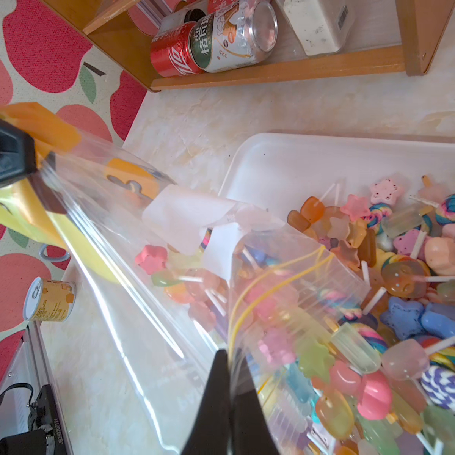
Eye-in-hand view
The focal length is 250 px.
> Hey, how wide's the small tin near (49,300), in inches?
I'd say 3.7 in.
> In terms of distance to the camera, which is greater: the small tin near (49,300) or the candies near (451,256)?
The small tin.
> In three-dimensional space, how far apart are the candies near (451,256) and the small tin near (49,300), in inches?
That's roughly 22.7 in.
